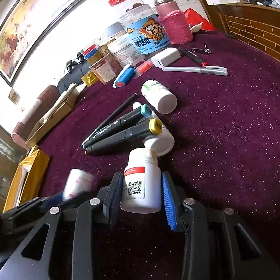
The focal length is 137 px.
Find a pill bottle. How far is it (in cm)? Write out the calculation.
Location: (142, 180)
Edges: (124, 178), (161, 182)
Span in the image = sqrt((161 - 124)^2 + (182 - 178)^2) = 37 px
True span ≈ 3.1 cm
Depth = focal length * true span / span in the image = 137 * 3.1 / 37 = 11.5 cm
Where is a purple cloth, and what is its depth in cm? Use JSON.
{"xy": [239, 135], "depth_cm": 11.2}
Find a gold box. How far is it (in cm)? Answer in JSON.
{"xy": [28, 175], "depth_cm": 23.7}
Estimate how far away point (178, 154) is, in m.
0.139
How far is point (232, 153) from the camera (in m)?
0.108
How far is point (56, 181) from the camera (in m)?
0.235
